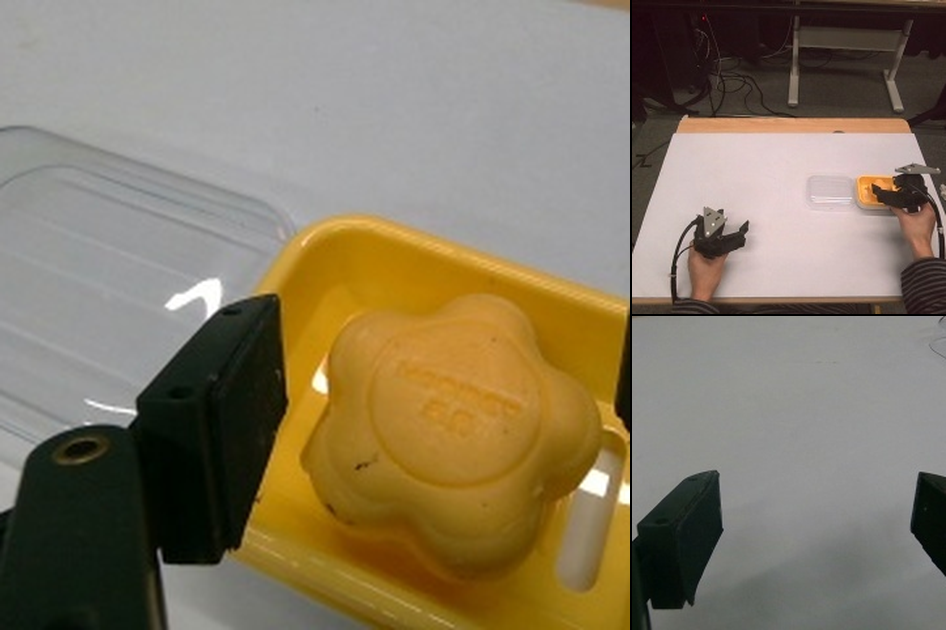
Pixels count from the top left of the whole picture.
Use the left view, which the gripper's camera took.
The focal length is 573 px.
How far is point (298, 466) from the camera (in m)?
0.149
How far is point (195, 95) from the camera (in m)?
0.243
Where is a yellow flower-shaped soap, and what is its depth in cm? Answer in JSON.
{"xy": [452, 431], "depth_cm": 11.6}
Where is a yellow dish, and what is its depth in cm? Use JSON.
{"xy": [400, 263], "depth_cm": 16.0}
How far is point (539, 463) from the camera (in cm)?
11.5
